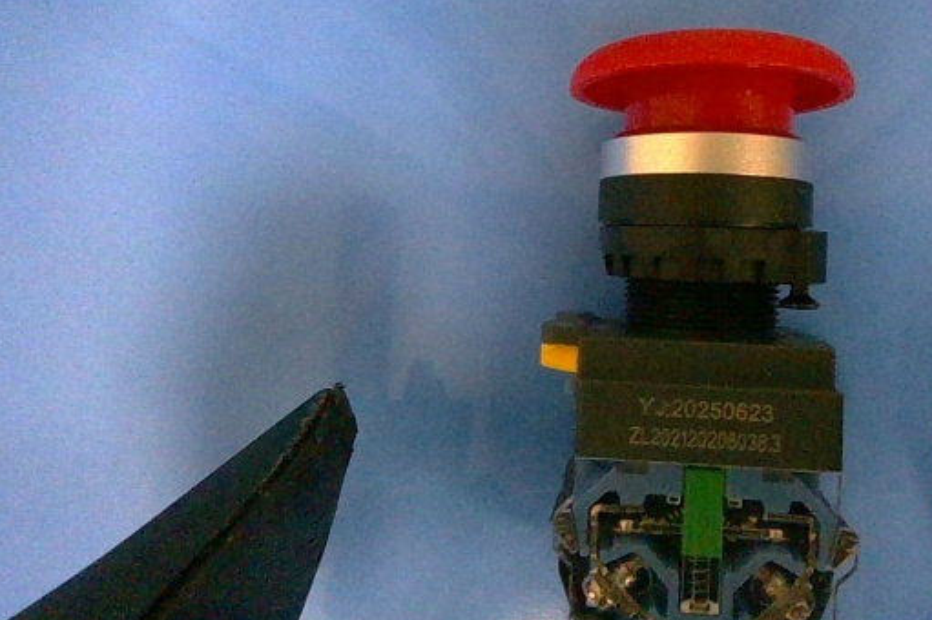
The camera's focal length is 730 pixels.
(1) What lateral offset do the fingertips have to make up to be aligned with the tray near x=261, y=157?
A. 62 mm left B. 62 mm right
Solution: A
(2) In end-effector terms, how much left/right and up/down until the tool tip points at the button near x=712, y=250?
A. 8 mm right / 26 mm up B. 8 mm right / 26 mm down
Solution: A
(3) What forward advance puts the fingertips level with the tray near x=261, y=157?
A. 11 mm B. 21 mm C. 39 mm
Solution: C
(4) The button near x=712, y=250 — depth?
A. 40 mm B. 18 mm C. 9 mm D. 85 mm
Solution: D
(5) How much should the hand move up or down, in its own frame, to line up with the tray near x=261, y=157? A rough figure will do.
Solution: 19 mm up.
